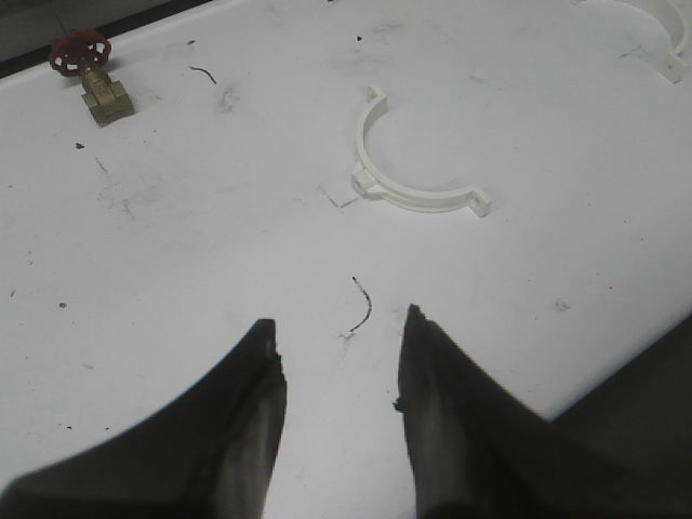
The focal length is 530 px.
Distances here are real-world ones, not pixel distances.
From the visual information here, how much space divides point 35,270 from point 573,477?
1.350ft

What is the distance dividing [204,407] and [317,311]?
0.966ft

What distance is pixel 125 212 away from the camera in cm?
41.4

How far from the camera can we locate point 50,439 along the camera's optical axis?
330mm

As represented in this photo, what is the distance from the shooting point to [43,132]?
453 mm

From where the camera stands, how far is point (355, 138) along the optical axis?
1.481 feet

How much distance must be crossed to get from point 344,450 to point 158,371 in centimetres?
13.2

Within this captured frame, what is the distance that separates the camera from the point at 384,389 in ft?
1.14

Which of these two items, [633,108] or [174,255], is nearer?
[174,255]

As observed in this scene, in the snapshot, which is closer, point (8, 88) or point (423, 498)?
point (423, 498)

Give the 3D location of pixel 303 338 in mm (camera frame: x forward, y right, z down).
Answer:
(364, -30, 71)

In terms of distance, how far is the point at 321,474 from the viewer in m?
0.32

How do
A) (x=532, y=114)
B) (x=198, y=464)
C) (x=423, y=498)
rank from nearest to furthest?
(x=198, y=464) < (x=423, y=498) < (x=532, y=114)

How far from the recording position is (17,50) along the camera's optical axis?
0.49 metres

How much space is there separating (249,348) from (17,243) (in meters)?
0.37

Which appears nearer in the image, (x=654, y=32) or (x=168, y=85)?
(x=168, y=85)

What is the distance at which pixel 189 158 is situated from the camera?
0.44m

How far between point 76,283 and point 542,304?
1.091 ft

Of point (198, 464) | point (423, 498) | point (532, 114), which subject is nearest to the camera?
point (198, 464)

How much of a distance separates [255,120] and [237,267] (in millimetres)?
143

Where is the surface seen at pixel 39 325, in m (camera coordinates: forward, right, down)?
(0.367, -0.211, 0.062)

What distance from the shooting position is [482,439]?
0.07 m

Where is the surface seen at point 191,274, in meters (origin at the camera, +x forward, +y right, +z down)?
(0.388, -0.113, 0.028)
